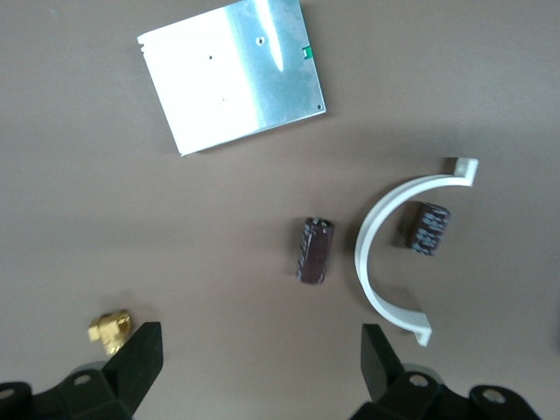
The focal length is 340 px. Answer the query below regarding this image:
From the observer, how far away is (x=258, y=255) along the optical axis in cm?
35.8

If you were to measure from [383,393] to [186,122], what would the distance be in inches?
9.82

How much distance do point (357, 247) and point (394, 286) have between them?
6.8cm

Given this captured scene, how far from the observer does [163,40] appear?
0.267 meters

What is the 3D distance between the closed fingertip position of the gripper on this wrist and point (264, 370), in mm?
264

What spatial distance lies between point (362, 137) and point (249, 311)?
220mm

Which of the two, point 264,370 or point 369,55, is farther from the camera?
point 264,370

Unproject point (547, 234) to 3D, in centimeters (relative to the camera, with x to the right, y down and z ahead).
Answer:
(27.6, 2.2, 35.0)

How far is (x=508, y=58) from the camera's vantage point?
30.3 cm

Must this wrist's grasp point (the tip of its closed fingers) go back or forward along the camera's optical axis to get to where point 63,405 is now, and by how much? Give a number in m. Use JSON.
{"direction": "back", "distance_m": 0.069}

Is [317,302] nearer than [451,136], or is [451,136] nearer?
[451,136]

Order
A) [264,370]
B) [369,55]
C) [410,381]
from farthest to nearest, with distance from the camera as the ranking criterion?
[264,370]
[369,55]
[410,381]

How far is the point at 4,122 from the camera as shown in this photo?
1.051 feet

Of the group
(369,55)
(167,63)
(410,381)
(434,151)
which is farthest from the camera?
(434,151)

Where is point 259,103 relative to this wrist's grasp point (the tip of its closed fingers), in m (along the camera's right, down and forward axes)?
(-0.009, -0.154, 0.117)

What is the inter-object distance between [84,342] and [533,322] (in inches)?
20.18

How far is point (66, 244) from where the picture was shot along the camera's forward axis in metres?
0.355

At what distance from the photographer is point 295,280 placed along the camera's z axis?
0.366 m

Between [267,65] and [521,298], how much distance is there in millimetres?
363

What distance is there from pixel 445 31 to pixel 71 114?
1.154 ft

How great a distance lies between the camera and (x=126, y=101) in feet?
1.033

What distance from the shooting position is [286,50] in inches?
10.63

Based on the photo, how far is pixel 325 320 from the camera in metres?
0.380

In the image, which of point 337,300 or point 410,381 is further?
point 337,300

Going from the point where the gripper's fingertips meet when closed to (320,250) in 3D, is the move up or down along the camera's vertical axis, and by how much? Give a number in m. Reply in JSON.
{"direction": "up", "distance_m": 0.026}

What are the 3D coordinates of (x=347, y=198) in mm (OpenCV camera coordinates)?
(65, -16, 341)

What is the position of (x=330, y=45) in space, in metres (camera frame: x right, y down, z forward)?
(0.042, -0.150, 0.302)
